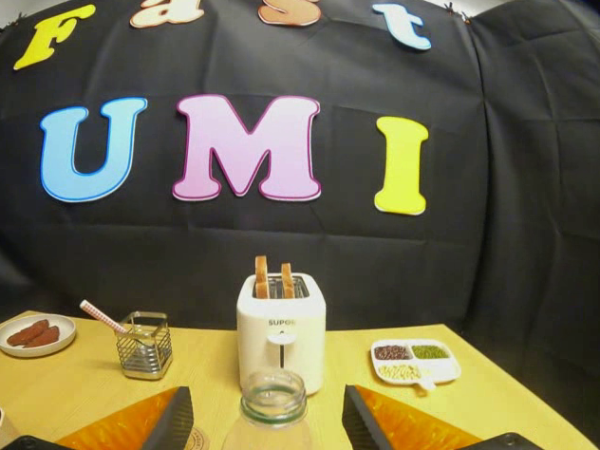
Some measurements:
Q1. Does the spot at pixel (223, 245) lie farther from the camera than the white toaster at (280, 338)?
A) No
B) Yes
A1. B

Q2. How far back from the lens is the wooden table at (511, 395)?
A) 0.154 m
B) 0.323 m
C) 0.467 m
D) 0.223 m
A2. B

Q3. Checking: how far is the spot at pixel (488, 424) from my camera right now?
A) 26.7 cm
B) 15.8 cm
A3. A

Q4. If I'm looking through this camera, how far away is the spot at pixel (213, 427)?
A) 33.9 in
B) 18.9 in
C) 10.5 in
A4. C

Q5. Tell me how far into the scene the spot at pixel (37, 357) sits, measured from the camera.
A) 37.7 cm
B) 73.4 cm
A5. A

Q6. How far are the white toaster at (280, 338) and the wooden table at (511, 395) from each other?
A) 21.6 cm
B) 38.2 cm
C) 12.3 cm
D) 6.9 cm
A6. B

